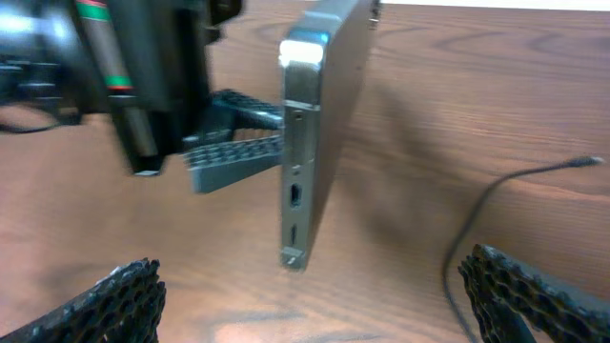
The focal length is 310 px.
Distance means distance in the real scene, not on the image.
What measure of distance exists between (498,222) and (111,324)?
14.76 inches

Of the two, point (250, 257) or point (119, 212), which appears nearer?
point (250, 257)

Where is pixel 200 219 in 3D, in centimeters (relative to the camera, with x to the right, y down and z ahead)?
(-12.5, 6.1, 38.2)

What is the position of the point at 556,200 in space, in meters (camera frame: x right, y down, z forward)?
(0.285, 0.034, 0.344)

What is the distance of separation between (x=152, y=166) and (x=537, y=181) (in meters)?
0.404

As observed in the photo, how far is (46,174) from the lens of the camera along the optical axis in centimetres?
44.5

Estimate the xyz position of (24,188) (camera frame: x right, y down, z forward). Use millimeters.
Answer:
(-397, 26, 438)

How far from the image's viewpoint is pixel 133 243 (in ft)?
1.235

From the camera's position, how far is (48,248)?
1.268ft

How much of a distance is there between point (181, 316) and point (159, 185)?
17.2 cm

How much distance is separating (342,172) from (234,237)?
0.502 ft

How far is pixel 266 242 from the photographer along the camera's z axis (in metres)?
0.358

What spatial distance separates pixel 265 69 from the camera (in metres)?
0.501

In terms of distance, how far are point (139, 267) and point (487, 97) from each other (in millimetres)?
472

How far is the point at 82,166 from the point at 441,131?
0.506 meters

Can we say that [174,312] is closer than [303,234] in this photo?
No

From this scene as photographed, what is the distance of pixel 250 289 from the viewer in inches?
13.16

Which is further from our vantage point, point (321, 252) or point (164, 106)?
point (321, 252)

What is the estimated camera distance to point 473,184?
364 mm

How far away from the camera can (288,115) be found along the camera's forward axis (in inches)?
2.60

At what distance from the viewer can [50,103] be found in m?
0.119

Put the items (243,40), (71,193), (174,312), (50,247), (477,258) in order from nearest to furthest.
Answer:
(477,258) < (174,312) < (50,247) < (71,193) < (243,40)

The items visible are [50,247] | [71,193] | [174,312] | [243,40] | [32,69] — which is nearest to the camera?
[32,69]
